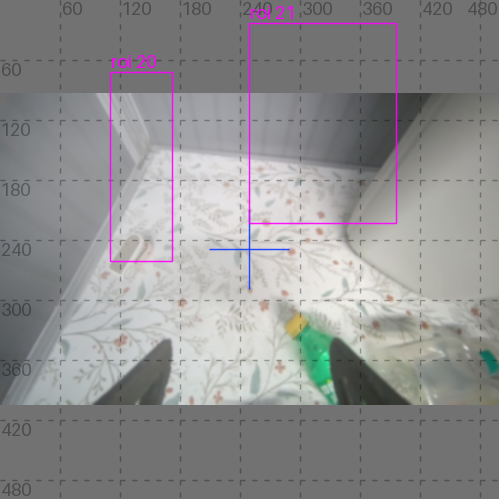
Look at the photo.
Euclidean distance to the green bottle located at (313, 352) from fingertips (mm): 153
